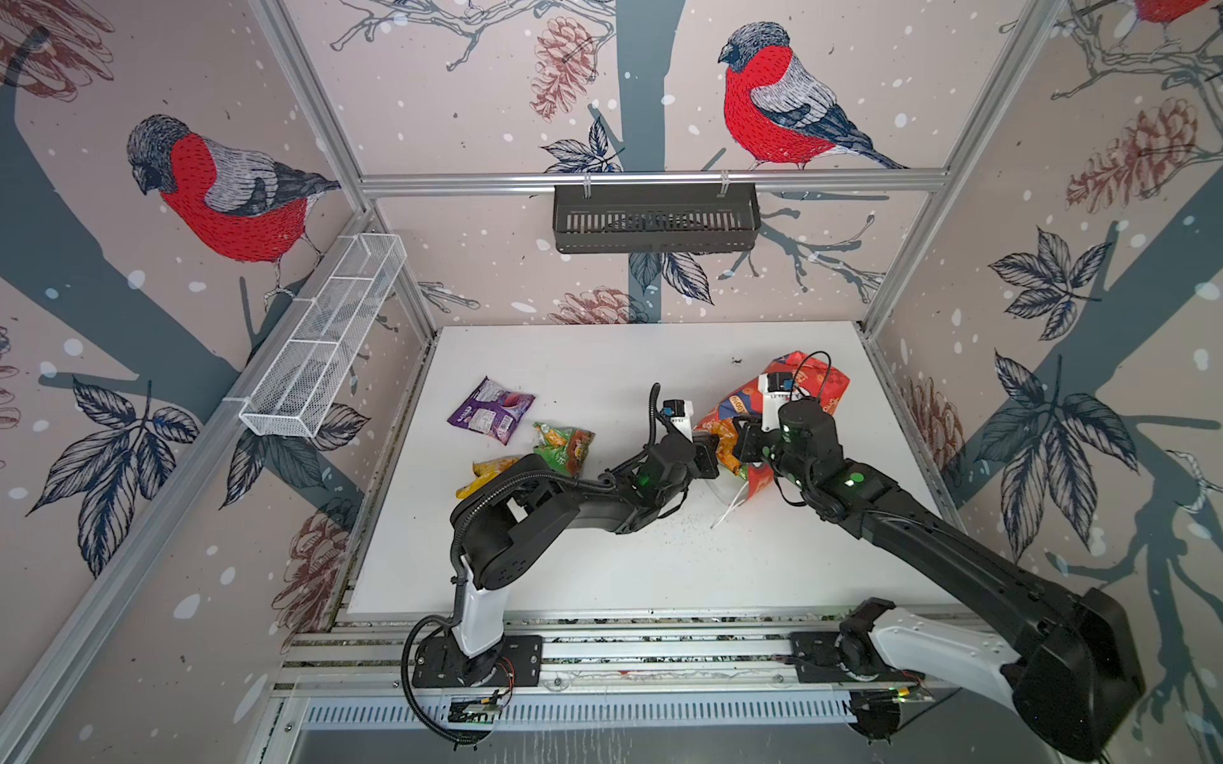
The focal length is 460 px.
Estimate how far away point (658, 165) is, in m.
0.95
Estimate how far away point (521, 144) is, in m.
0.91
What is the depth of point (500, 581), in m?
0.49
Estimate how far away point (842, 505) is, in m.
0.56
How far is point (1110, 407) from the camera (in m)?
0.63
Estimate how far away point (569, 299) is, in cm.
120.5
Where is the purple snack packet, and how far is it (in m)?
(490, 410), 1.015 m
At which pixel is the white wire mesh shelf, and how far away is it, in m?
(297, 386), 0.720 m
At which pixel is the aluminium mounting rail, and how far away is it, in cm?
(692, 652), 75.9 cm
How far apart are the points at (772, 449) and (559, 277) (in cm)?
68.8
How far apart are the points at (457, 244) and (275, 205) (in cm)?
37.1
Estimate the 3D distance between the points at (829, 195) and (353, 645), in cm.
124.0
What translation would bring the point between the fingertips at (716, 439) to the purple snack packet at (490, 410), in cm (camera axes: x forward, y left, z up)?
13.1, 47.0, 4.4
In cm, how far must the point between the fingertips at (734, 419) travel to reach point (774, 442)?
13.2
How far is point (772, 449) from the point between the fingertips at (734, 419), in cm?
13.6
